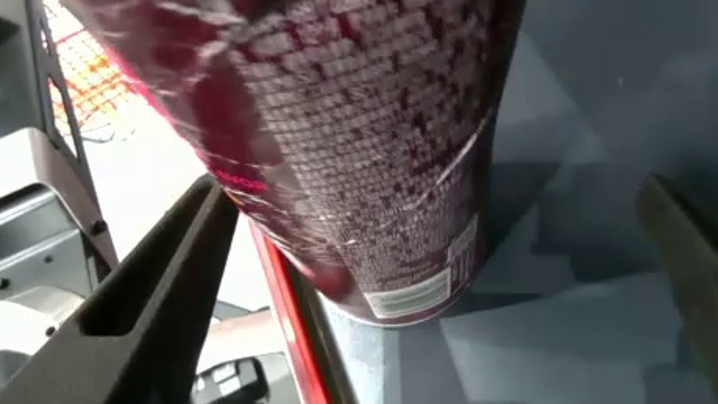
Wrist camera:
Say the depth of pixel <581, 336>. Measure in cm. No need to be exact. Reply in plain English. The range from the camera to pixel <581, 336> is 17 cm.
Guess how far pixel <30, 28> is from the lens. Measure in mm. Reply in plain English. Along the camera's viewing axis, pixel <30, 28> is 427 mm out.
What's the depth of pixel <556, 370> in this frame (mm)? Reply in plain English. Measured from the camera, pixel <556, 370> is 172 mm away.
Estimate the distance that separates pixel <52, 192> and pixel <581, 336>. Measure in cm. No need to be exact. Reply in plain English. The direct distance between pixel <52, 192> and pixel <581, 336> works out to 34 cm.
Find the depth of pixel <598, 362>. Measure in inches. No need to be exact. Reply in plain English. Measured from the camera, pixel <598, 362> is 7 in away.
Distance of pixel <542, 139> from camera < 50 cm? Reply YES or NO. YES
